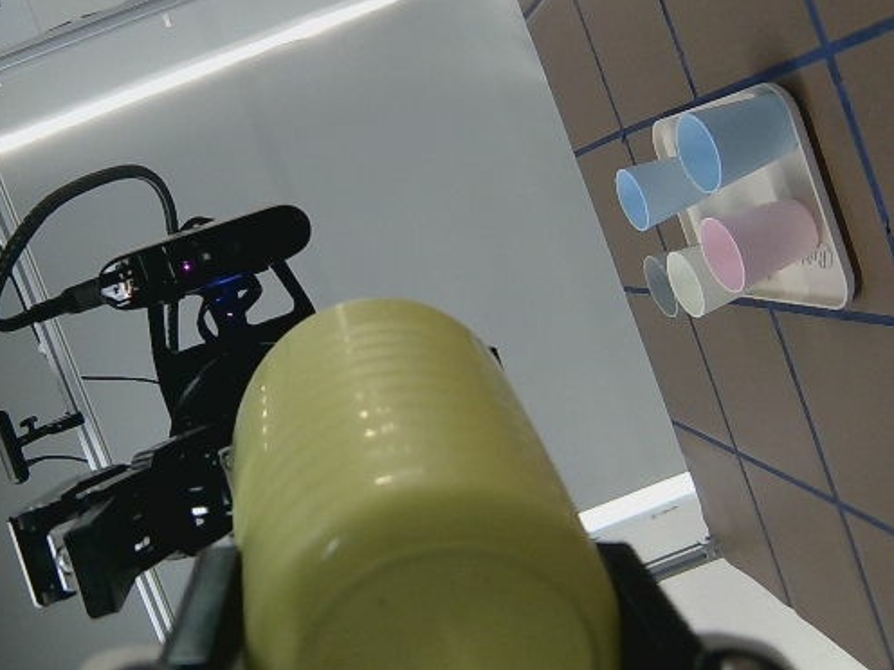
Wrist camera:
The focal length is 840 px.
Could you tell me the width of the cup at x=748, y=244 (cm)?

From the image, the width of the cup at x=748, y=244 is estimated at 6.4 cm.

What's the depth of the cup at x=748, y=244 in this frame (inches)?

The cup at x=748, y=244 lies at roughly 30.6 in from the camera.

